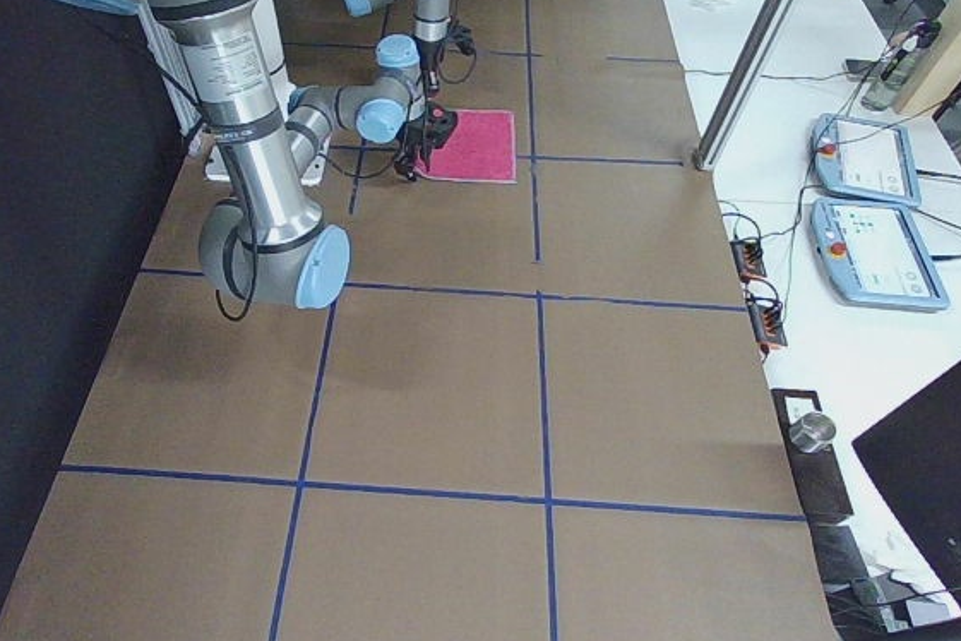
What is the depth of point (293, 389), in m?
1.12
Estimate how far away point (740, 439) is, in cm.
106.5
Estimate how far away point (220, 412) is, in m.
1.09
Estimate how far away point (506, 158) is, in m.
1.46
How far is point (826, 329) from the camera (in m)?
1.32
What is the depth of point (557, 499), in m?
1.01
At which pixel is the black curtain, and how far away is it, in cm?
(29, 144), 101.7 cm
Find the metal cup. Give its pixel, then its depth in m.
(814, 431), 1.094 m
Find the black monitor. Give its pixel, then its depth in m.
(917, 460), 0.884 m
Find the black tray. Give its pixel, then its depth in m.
(817, 484), 1.061 m
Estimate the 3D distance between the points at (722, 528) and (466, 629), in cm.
42.5
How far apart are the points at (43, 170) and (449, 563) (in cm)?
92.1
